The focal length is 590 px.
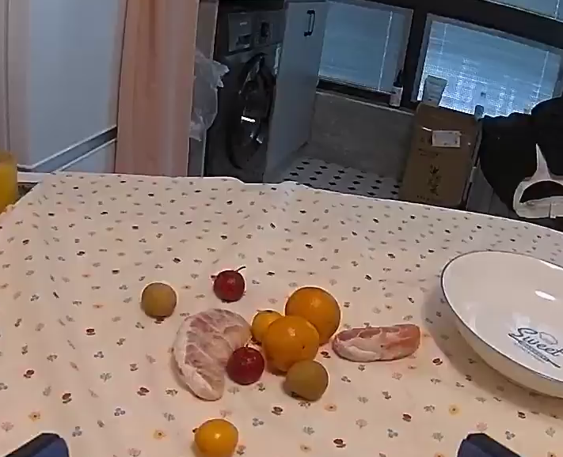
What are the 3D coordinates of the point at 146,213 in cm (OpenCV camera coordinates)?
(-14.0, -1.8, 60.9)

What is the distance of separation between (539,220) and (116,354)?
123.8cm

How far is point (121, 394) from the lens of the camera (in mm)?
361

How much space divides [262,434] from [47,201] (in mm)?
372

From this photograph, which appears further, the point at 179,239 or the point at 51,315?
the point at 179,239

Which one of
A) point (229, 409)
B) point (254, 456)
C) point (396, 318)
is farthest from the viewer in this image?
point (396, 318)

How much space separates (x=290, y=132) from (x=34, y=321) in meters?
2.415

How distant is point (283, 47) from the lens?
7.673ft

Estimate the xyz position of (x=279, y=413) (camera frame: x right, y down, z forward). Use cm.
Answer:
(-0.1, 12.0, 36.9)

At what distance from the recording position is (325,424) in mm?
365

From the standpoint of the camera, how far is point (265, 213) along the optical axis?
2.092 ft

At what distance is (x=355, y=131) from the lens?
3.033m

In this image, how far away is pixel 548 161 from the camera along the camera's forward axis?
4.346 ft

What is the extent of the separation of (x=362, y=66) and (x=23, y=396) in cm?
290.5

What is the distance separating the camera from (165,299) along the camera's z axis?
1.445 feet

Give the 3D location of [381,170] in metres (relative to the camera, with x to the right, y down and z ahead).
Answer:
(0.514, -0.306, 3.026)

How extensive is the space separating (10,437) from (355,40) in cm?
295.1

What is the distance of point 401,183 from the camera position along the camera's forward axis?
2805mm

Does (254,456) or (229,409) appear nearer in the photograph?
(254,456)

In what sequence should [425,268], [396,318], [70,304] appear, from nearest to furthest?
1. [70,304]
2. [396,318]
3. [425,268]

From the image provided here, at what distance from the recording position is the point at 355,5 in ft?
9.538

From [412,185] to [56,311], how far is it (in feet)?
8.113

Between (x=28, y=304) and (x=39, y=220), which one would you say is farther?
(x=39, y=220)
